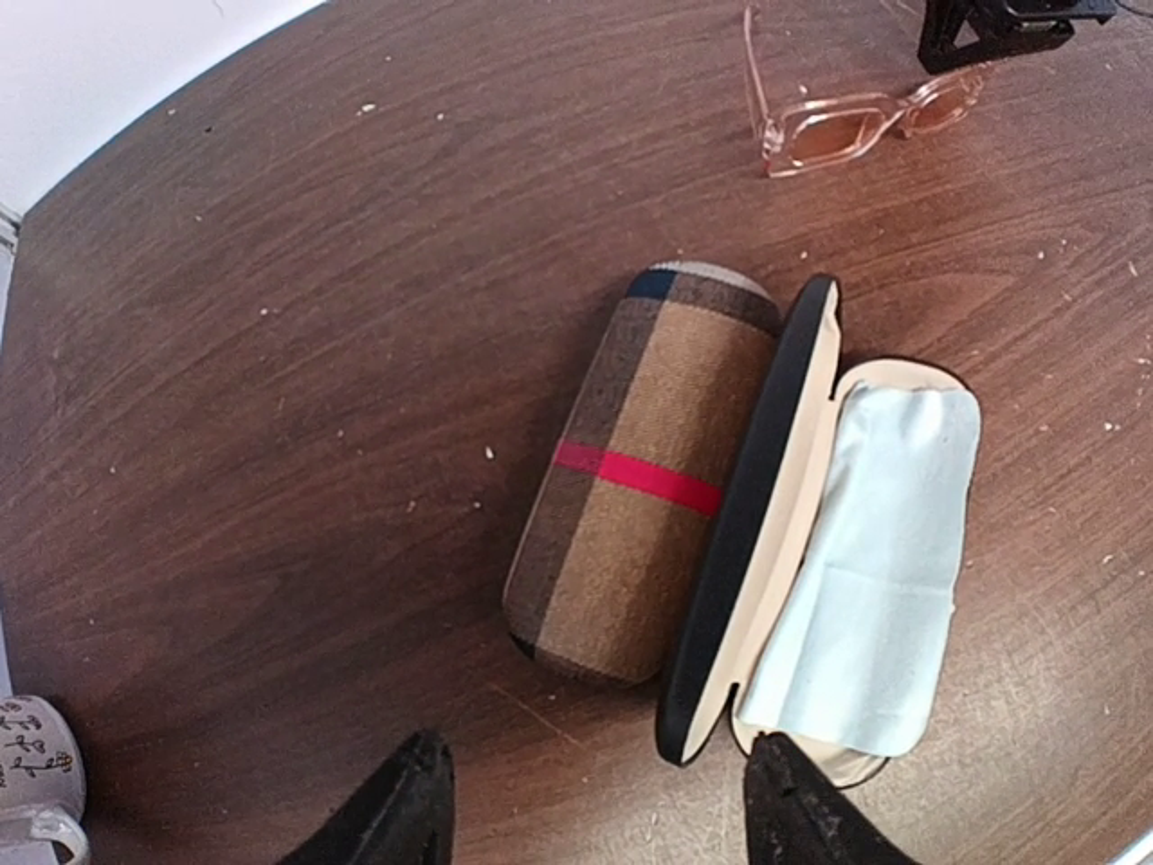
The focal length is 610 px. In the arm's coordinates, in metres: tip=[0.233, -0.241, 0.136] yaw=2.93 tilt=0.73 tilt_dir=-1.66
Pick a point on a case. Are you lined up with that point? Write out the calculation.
Case: pixel (766, 518)
Where the gripper would land if lowered straight down: (634, 694)
Error right in the image ≈ 0.039 m
Error up in the image ≈ 0.052 m
Image right, in the arm's axes = (cos(yaw), sin(yaw)) = (cos(2.93), sin(2.93)) = (-0.978, 0.210)
Image up, in the arm's axes = (-sin(yaw), cos(yaw)) = (-0.210, -0.978)
Move = error right × image right + error up × image up = 0.039 × (-0.978, 0.210) + 0.052 × (-0.210, -0.978) = (-0.049, -0.043) m
Goal = tip + move = (0.233, -0.241) + (-0.049, -0.043) = (0.184, -0.284) m
Distance to move = √((-0.049)² + (-0.043)²) = 0.065 m
Lined up (within 0.02 m)? 0.065 ≥ 0.02, so no
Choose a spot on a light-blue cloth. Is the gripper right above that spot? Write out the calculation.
Light-blue cloth: pixel (847, 676)
Where the gripper would land if lowered straight down: (634, 694)
Error right in the image ≈ 0.077 m
Error up in the image ≈ 0.004 m
Image right, in the arm's axes = (cos(yaw), sin(yaw)) = (cos(2.93), sin(2.93)) = (-0.978, 0.210)
Image up, in the arm's axes = (-sin(yaw), cos(yaw)) = (-0.210, -0.978)
Move = error right × image right + error up × image up = 0.077 × (-0.978, 0.210) + 0.004 × (-0.210, -0.978) = (-0.076, 0.012) m
Goal = tip + move = (0.233, -0.241) + (-0.076, 0.012) = (0.157, -0.229) m
Distance to move = √((-0.076)² + 0.012²) = 0.077 m
Lined up (within 0.02 m)? 0.077 ≥ 0.02, so no
